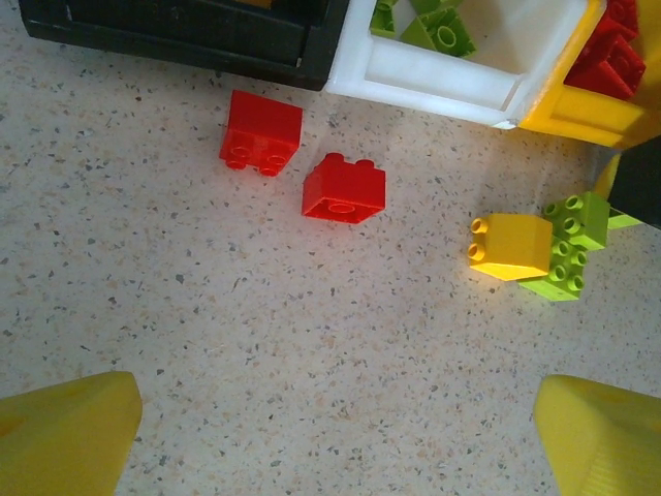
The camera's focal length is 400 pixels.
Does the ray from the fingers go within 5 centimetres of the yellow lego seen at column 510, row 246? no
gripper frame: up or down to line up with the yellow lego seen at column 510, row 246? down
